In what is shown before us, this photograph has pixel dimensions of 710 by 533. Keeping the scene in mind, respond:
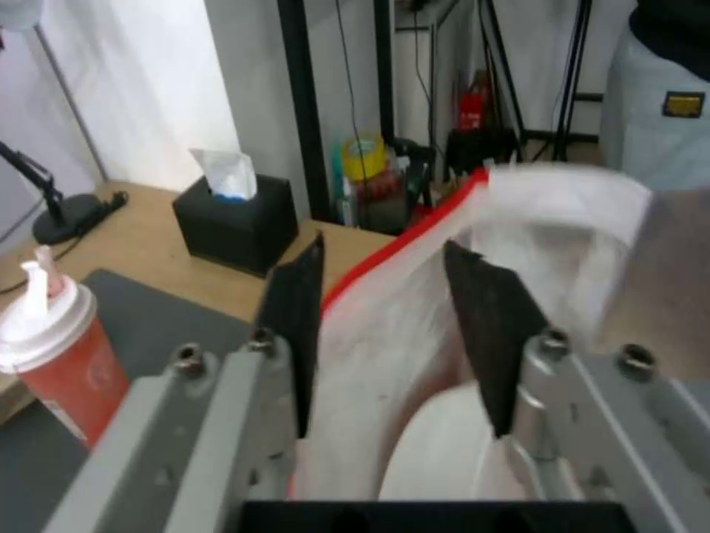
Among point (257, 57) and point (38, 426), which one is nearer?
point (38, 426)

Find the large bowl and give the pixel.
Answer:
(444, 443)

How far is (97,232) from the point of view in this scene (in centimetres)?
83.8

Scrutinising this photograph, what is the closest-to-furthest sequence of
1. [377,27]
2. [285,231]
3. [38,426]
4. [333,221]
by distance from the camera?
[38,426] < [285,231] < [333,221] < [377,27]

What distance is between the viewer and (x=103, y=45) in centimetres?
81.1

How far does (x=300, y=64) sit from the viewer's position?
76.6cm

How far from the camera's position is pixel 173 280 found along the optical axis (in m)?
0.69

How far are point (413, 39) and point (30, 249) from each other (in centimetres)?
145.4

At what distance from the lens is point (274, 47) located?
2.683ft

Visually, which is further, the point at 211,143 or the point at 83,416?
the point at 211,143

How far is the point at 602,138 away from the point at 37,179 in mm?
1321

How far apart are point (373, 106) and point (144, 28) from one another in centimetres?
74.1

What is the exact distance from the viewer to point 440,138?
196.3 cm

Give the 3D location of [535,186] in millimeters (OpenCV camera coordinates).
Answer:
(95, -32, 190)

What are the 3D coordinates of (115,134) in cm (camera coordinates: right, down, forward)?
(-63.7, -26.1, 93.9)

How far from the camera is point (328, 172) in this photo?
1.07m

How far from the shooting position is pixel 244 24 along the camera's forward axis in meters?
0.73

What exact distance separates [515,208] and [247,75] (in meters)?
0.71
